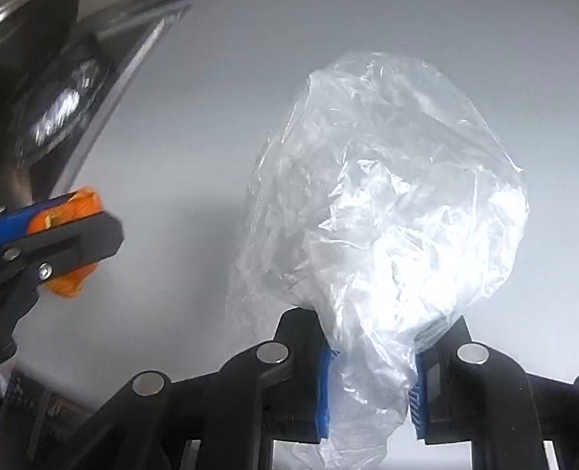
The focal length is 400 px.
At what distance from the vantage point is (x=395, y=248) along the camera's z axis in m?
0.08

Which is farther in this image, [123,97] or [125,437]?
[123,97]

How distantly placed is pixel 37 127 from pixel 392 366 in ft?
1.83

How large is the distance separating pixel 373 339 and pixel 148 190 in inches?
11.72

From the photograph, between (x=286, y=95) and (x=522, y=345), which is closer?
(x=522, y=345)

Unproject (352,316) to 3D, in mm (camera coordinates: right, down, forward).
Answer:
(12, 16, 79)

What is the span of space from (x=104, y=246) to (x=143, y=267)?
149mm

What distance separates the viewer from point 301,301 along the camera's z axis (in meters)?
0.09

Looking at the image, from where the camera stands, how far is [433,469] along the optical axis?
0.16 m

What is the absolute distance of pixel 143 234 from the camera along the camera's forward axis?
0.31 m

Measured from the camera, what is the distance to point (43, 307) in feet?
1.04

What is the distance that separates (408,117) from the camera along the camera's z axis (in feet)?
0.34

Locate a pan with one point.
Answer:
(5, 32)

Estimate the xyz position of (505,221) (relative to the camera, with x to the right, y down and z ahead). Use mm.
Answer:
(46, -2, 77)

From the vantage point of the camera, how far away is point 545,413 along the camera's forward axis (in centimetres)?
6.1

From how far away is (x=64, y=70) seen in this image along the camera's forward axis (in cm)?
48.9

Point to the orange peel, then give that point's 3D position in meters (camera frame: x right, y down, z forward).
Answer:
(67, 284), at (-0.089, 0.022, 0.144)

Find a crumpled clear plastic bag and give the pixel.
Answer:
(378, 195)

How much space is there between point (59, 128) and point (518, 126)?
51.9cm

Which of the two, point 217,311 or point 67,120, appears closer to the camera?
point 217,311
